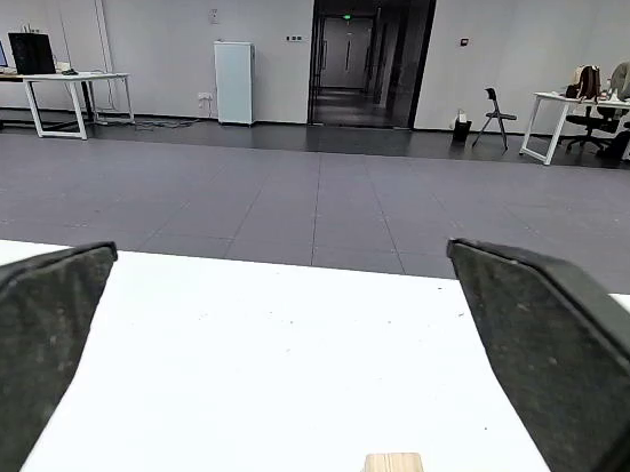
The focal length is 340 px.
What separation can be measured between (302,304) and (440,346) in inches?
6.43

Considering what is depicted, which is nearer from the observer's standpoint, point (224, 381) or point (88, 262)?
point (88, 262)

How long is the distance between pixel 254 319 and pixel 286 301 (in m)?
0.051

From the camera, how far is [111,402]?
0.285 meters

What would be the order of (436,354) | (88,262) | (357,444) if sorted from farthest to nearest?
(436,354)
(357,444)
(88,262)

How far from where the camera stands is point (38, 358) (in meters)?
0.067

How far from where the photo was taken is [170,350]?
1.128ft

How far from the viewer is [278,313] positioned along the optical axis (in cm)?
40.7

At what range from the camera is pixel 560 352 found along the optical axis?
2.42 inches

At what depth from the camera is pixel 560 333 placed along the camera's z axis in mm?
61

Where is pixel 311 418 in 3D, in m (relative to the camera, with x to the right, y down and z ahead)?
(-0.003, 0.152, 0.284)

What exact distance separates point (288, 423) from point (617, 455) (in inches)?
10.43

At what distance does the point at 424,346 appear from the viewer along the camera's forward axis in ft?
1.218

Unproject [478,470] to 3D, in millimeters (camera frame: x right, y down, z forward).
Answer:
(119, 171, 254)

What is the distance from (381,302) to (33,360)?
0.404 m

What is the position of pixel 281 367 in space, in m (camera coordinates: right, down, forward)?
(-0.033, 0.128, 0.333)

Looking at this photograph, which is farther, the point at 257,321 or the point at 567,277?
the point at 257,321

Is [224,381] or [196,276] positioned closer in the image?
[224,381]

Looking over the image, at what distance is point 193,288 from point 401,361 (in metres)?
0.270

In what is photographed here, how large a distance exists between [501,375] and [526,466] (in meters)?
0.256

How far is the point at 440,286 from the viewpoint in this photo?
483mm

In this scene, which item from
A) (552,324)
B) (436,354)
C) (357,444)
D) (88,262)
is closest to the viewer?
(552,324)

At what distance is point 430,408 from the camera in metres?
0.302
